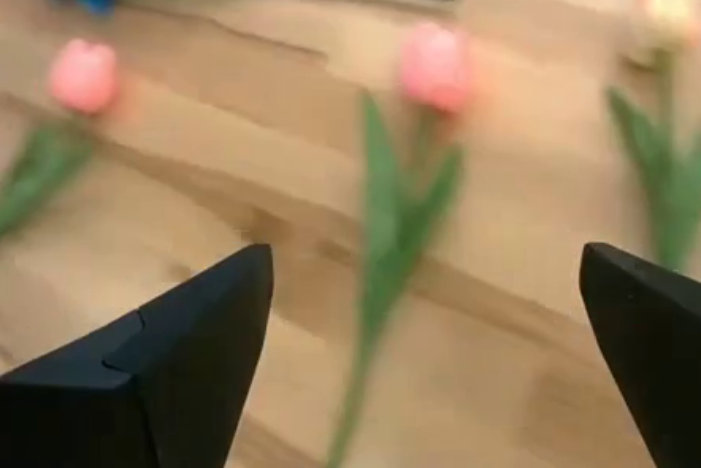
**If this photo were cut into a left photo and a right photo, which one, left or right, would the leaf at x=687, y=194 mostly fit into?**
right

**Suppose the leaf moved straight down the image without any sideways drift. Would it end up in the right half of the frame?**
yes

